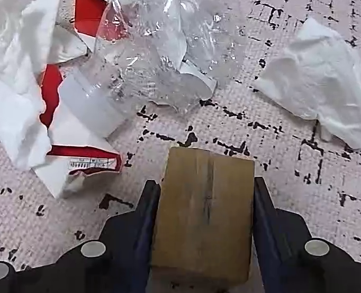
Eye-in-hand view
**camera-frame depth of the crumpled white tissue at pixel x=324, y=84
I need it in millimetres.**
128 mm

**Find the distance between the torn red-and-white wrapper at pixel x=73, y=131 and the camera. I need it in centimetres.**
13.7 cm

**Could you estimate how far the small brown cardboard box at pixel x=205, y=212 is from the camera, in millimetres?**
106 mm

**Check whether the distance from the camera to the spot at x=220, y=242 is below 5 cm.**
No

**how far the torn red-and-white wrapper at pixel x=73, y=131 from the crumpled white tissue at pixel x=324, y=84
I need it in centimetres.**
11.1 cm

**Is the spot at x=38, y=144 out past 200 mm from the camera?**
No

